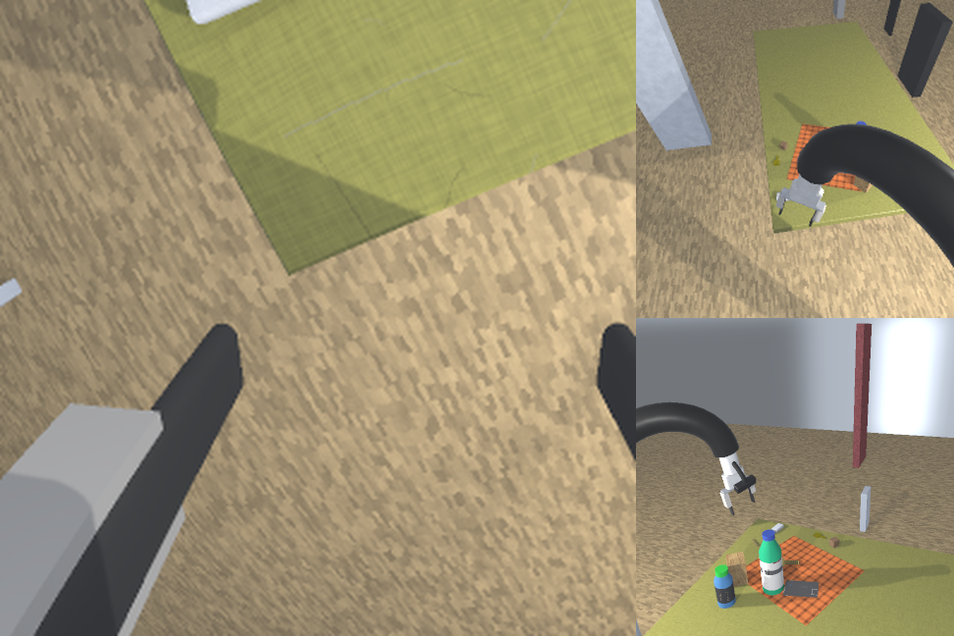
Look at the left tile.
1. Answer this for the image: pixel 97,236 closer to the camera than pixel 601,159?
no
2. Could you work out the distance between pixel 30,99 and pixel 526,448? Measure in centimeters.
146
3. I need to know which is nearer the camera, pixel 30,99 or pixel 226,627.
pixel 30,99
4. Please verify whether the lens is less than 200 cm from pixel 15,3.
yes
